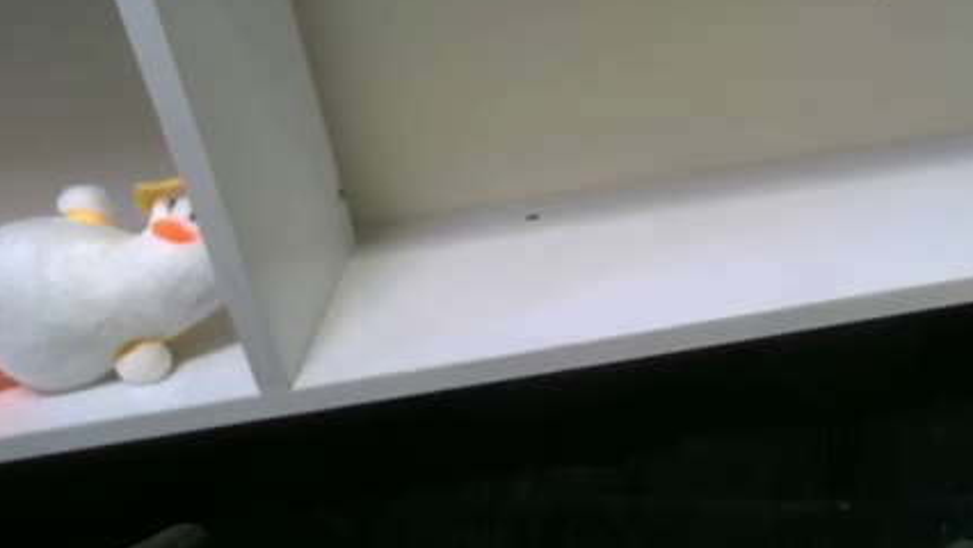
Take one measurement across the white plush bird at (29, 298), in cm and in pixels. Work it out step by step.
Physical size ≈ 7.0 cm
Edge pixels: (17, 221), (44, 388)
Apparent size = sqrt((44 - 17)^2 + (388 - 221)^2) = 169 px
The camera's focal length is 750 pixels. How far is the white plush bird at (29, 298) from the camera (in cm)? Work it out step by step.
Distance = focal length * physical size / apparent size = 750 * 7.0 / 169 = 31.1 cm
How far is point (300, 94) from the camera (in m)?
0.376
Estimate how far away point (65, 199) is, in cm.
32.2
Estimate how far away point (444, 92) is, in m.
0.421
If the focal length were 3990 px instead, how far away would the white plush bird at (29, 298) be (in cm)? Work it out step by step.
Distance = focal length * physical size / apparent size = 3990 * 7.0 / 169 = 165.3 cm
